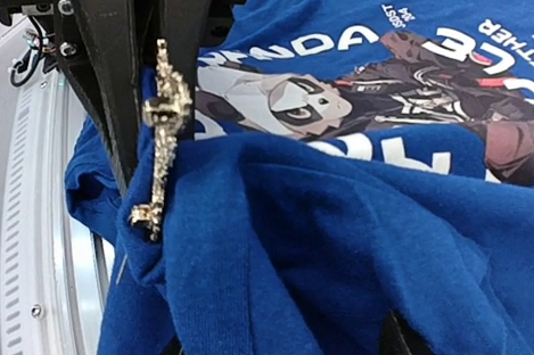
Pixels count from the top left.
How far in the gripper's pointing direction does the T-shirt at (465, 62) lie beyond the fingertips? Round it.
The T-shirt at (465, 62): 0.16 m.
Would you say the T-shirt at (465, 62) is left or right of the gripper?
Going by the photo, right.
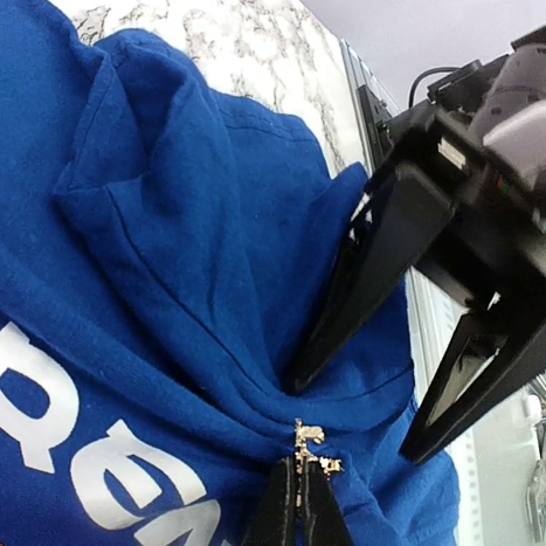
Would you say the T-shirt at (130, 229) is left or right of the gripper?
Going by the photo, left.
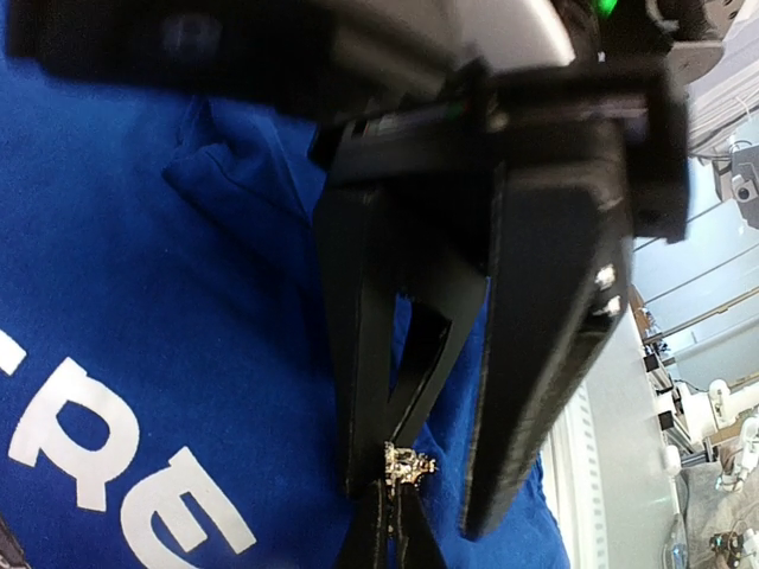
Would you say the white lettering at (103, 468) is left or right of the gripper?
Going by the photo, left.
